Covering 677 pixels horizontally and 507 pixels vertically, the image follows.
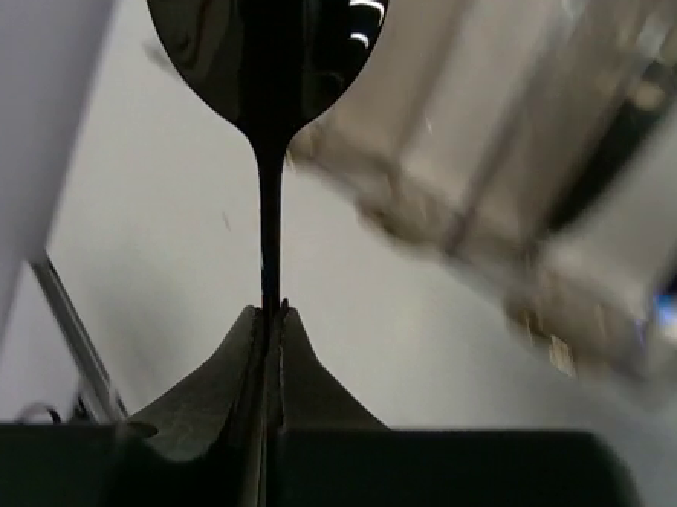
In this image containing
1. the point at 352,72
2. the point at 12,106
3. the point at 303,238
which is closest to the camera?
the point at 352,72

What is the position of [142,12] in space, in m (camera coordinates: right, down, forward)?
(-0.160, -0.197, 0.477)

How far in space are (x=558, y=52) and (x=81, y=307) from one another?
47.7 cm

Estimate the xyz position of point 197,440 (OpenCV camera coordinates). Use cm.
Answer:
(-1.6, 2.1, 6.8)

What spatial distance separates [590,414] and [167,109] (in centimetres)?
35.8

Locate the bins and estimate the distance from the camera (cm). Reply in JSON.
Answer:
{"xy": [573, 170], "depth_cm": 24.2}

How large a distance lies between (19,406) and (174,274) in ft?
1.216

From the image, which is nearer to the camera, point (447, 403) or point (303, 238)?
point (447, 403)

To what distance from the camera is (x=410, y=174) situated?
0.973 ft

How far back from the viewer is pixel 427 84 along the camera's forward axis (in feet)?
0.950

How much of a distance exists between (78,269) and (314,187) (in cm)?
32.9

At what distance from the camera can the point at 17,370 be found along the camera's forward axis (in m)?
0.667

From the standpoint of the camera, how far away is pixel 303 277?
349 millimetres

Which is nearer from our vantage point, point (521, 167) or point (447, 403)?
point (521, 167)

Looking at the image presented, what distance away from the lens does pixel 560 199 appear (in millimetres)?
246

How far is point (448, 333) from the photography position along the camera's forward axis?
0.283 m

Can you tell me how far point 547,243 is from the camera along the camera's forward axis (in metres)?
0.249

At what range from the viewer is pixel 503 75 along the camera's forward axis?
263mm
